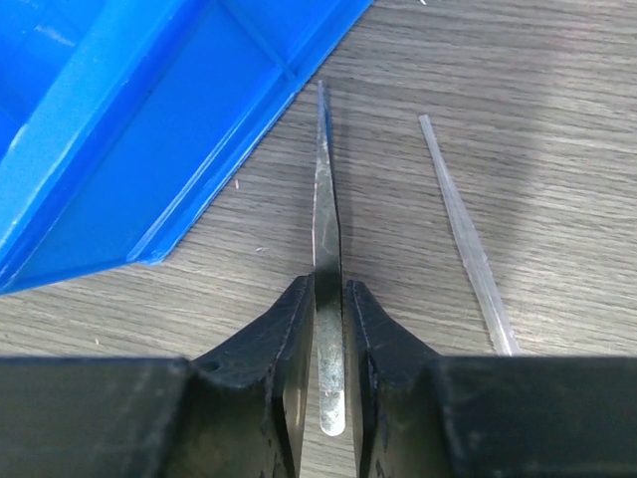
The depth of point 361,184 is 149 mm.
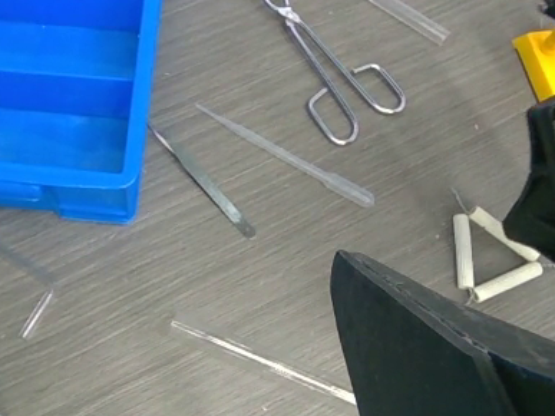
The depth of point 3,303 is 409 mm.
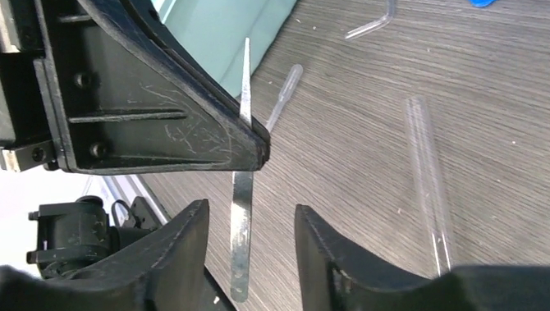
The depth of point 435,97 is 274 mm.
